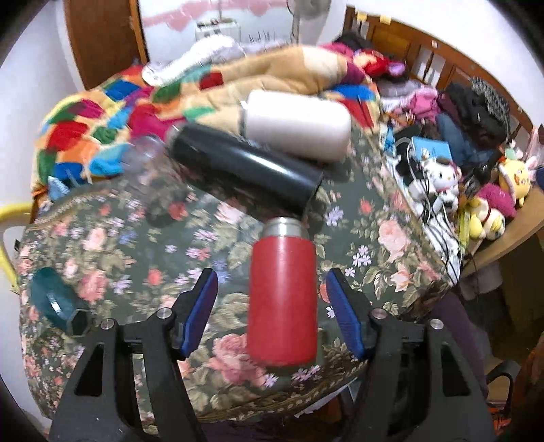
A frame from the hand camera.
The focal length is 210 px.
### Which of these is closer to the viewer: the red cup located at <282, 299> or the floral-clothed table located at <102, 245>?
red cup

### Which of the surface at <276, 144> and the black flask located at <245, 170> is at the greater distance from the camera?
surface at <276, 144>

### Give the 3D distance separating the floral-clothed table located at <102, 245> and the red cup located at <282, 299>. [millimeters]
259

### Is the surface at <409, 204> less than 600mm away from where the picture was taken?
Yes.

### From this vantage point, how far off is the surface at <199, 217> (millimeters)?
245

